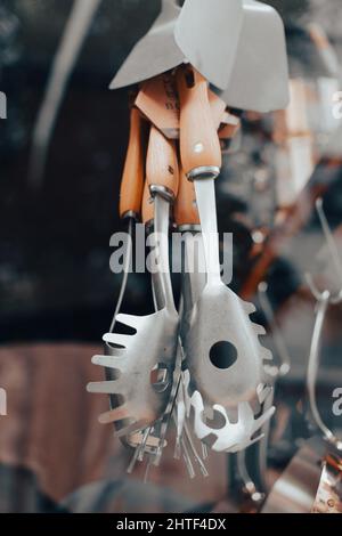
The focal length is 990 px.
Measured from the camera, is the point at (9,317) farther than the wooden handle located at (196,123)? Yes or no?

Yes.

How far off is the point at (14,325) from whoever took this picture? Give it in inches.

44.8 inches.

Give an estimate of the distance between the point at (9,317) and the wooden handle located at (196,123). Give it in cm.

37.1 centimeters.

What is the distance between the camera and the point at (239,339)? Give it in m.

0.846 meters.

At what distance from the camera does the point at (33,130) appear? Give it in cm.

111.4 centimeters.

